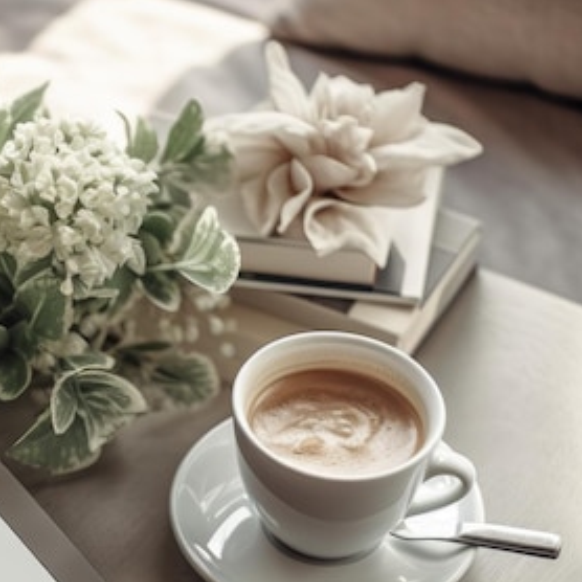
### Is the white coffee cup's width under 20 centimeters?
Yes.

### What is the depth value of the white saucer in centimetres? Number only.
108.5

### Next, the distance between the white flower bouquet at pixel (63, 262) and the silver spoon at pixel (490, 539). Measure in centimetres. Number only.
24.5

